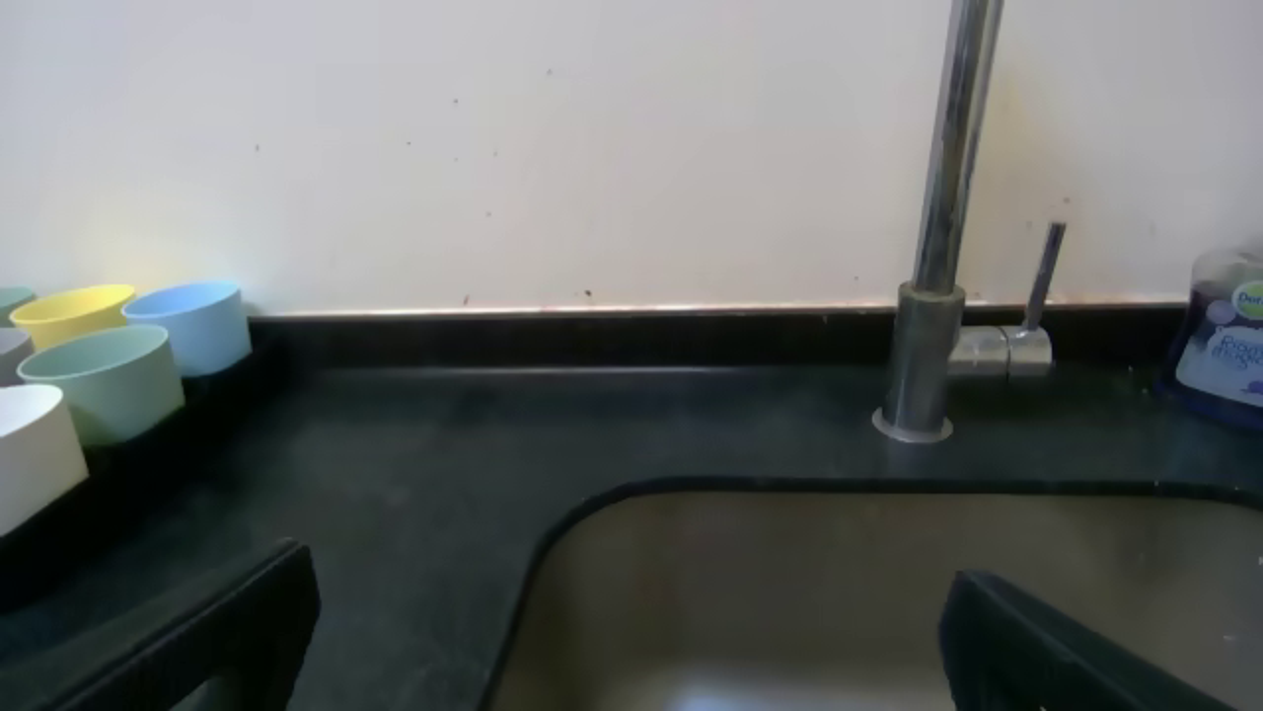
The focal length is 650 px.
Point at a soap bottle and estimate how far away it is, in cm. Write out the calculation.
Pixel: (1212, 372)
Edges: (1210, 251), (1210, 415)
Size in pixels = 415 - 251 = 164 px
Real size ~ 10.8 cm
Depth = focal length * real size / size in pixels = 650 * 10.8 / 164 = 42.8 cm
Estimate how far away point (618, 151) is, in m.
0.46
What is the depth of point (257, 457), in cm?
44.3
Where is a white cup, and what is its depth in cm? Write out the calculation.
Pixel: (42, 455)
Edges: (43, 386), (43, 506)
Size in pixels = 506 - 386 = 120 px
Real size ~ 6.8 cm
Depth = focal length * real size / size in pixels = 650 * 6.8 / 120 = 36.8 cm
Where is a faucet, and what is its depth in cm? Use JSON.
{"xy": [940, 348], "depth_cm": 38.9}
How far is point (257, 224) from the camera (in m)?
0.51
